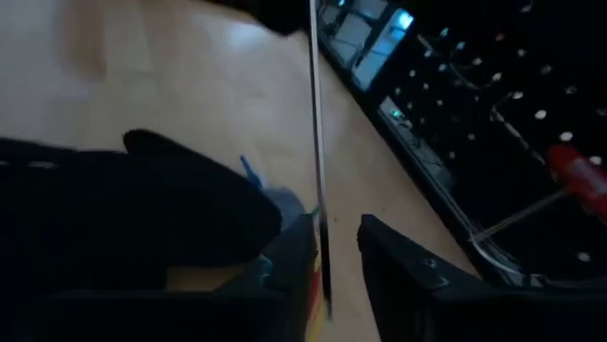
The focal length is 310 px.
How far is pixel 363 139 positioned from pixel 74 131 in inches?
12.77

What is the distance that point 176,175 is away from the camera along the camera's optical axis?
0.206 meters

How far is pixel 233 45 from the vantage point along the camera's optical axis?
44.6 cm

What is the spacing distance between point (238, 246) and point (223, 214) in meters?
0.024

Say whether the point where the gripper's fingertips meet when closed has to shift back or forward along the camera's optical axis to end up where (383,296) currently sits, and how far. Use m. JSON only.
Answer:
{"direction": "back", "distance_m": 0.028}

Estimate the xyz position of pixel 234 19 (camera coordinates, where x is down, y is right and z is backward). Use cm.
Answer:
(-25.4, -12.1, -50.8)

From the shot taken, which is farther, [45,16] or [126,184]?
[45,16]

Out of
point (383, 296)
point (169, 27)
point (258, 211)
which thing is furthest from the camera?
point (169, 27)

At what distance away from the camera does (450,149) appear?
1.288 feet

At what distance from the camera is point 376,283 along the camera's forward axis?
0.285ft

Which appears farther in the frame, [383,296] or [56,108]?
[56,108]

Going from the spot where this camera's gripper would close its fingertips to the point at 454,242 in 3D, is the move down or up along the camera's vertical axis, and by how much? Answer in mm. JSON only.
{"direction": "down", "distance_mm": 63}

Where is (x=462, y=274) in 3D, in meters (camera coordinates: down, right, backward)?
(0.021, 0.033, -0.066)

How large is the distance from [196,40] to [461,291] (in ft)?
1.450

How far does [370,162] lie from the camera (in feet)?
1.311

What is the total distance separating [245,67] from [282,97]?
6.7cm

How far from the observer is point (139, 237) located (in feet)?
0.558

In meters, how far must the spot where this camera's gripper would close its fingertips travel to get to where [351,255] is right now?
0.184

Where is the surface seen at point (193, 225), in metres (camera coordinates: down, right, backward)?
(0.032, -0.069, -0.187)

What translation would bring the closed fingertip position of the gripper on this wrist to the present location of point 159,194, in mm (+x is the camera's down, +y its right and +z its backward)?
(-6, -102, -82)

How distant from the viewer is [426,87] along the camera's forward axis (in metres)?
0.422

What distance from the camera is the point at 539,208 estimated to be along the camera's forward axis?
31.5 cm

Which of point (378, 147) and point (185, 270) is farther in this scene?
point (378, 147)

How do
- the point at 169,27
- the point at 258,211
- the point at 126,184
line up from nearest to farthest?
the point at 126,184 < the point at 258,211 < the point at 169,27

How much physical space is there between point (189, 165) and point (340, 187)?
0.171 m

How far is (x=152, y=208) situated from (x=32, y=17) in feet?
0.903

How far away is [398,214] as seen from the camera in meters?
0.354
